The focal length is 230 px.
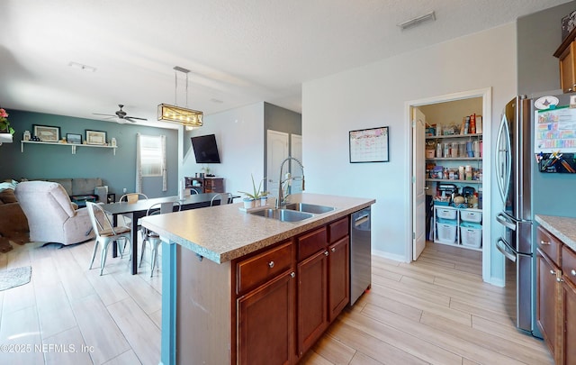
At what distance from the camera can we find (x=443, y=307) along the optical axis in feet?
6.69

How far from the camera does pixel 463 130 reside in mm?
3555

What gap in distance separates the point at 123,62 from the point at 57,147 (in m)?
5.05

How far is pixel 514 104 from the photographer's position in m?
1.79

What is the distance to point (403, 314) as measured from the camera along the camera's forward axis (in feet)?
6.40

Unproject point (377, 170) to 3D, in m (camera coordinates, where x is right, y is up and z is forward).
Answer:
(1.22, 0.16, 3.20)

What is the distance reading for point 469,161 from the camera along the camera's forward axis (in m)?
3.75

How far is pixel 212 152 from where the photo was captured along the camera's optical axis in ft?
19.7

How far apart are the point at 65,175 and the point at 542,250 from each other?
9.10m

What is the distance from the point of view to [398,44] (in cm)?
273

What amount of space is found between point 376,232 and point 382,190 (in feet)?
1.97

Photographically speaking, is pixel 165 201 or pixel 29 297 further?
pixel 165 201

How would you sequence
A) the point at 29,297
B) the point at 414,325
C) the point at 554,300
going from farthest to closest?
the point at 29,297, the point at 414,325, the point at 554,300

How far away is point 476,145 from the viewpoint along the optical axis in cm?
347

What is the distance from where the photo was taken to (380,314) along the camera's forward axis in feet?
6.41

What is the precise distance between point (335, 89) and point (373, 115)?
0.76 metres

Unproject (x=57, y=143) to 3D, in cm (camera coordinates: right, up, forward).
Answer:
(-597, 100, 607)

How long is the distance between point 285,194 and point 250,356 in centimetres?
124

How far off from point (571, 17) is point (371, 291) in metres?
2.90

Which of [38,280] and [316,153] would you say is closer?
[38,280]

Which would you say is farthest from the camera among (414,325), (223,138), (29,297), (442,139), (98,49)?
(223,138)

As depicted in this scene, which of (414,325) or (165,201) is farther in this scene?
(165,201)

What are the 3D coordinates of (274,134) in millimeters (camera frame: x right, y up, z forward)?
(-297, 1084, 5340)
